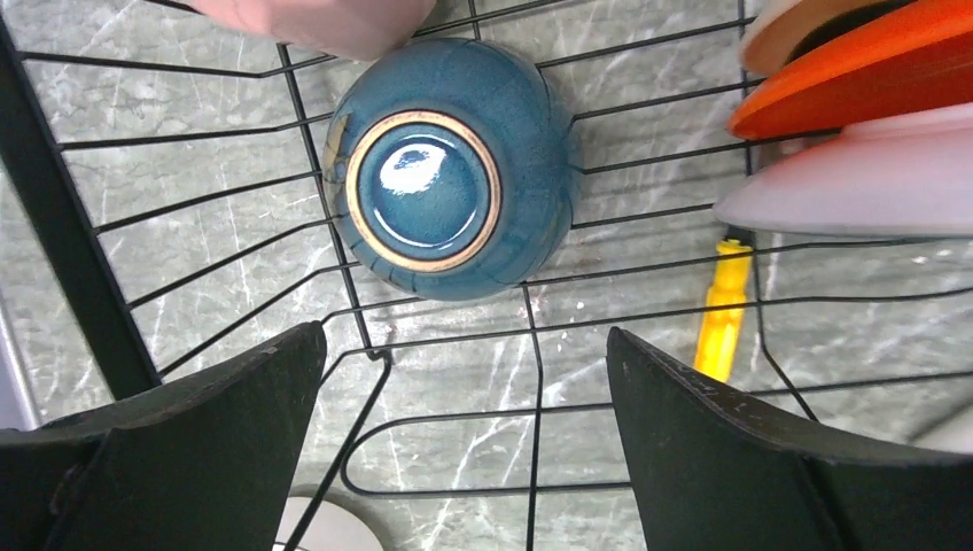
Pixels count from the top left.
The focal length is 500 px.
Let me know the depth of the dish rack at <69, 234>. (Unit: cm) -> The dish rack at <69, 234> sits about 14.8cm away.
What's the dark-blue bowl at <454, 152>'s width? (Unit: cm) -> Looks like 10.6cm.
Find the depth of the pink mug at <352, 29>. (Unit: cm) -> About 18.3cm.
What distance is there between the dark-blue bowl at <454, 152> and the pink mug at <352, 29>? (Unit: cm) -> The distance is about 6.2cm.
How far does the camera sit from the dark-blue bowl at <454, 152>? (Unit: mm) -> Depth: 176mm.
